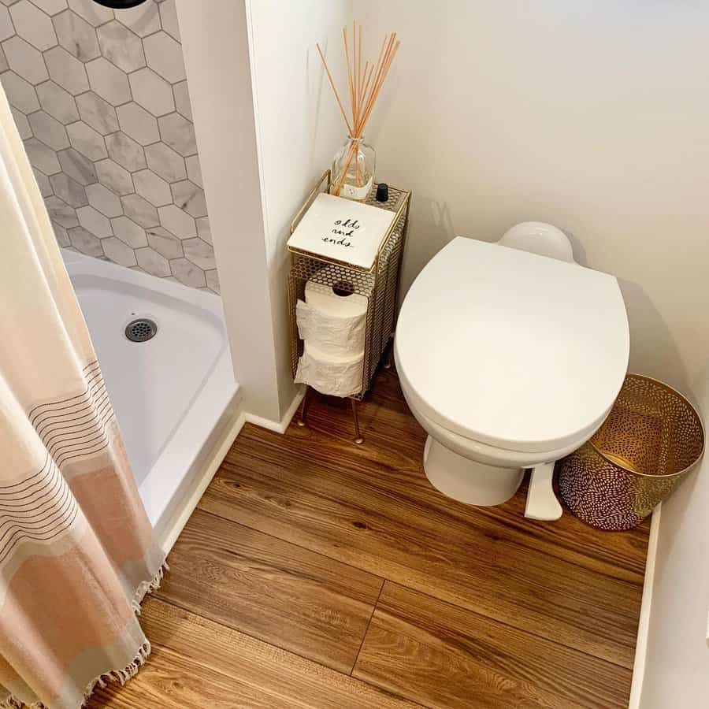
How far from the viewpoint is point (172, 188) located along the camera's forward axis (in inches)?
60.7

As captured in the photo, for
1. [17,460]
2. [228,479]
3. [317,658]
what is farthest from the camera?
[228,479]

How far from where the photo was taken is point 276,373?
4.84 ft

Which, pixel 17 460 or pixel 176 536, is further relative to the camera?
pixel 176 536

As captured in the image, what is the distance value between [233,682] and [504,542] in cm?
61

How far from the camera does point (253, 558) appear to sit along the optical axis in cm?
141

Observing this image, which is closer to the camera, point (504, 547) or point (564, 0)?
point (564, 0)

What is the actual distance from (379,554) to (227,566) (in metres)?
0.31

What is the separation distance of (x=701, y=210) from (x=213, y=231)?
91 centimetres

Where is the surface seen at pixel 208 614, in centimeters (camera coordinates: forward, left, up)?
(133, 28, -50)

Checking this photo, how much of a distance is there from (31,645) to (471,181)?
1153mm

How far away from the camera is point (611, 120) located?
1259 mm

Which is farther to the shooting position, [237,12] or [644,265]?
[644,265]

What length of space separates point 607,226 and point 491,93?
0.36 metres

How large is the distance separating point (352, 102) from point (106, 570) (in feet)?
3.02

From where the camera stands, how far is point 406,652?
131 centimetres

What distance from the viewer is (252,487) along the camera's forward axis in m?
1.52

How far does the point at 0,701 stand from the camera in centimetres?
110

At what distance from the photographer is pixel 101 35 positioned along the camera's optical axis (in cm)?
133

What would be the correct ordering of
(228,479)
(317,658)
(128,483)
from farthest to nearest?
(228,479) → (317,658) → (128,483)

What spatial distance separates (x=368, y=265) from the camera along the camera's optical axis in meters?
1.23

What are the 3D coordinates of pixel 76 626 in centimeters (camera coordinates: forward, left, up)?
(108, 44, -43)

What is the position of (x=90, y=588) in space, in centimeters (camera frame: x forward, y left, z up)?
(102, 39, -35)
